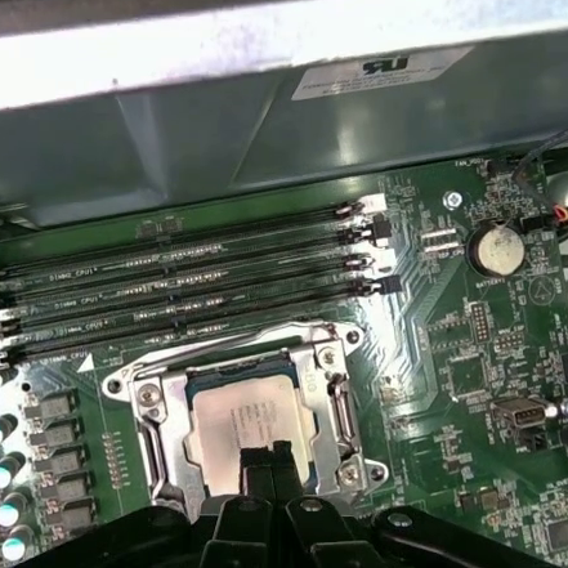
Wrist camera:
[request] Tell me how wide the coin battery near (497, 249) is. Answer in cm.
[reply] 2.4 cm
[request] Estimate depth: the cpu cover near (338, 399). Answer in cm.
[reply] 19.7 cm
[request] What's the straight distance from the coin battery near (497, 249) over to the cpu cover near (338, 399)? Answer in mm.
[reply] 88 mm
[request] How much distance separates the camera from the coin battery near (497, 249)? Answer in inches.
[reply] 8.1 in
